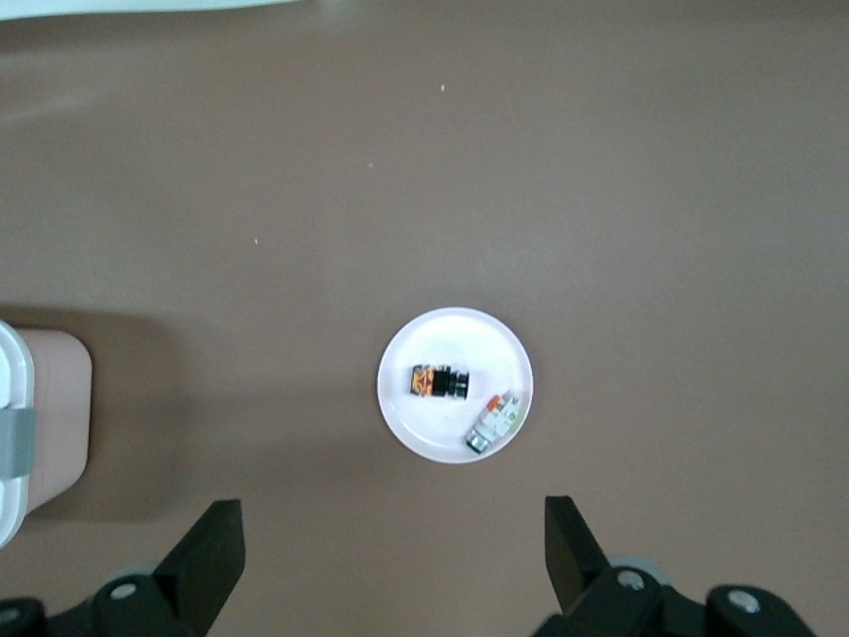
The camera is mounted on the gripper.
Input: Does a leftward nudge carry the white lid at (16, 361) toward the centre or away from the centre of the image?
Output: Away from the centre.
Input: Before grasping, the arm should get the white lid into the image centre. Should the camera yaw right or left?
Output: Left.
